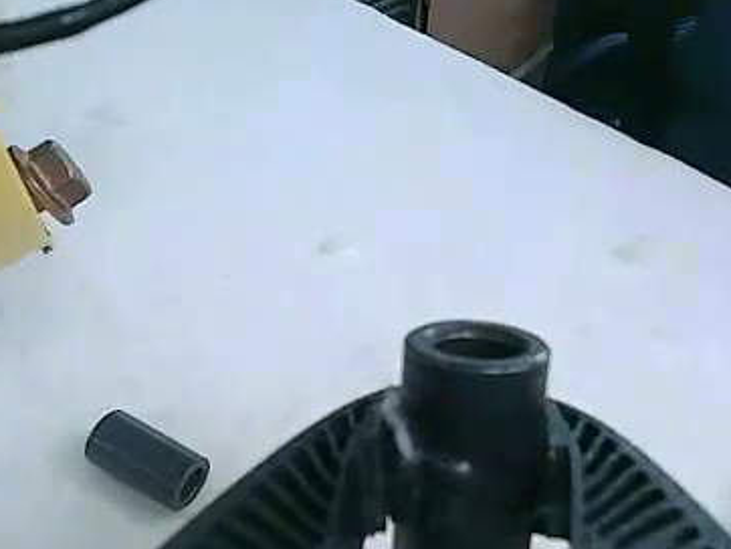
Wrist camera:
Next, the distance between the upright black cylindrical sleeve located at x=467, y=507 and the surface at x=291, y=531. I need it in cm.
Best guess: 2.5 cm.
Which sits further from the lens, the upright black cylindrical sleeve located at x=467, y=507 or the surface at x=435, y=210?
That's the surface at x=435, y=210.
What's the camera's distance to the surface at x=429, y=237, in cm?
Around 39.9 cm.
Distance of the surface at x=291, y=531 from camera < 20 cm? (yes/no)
Yes
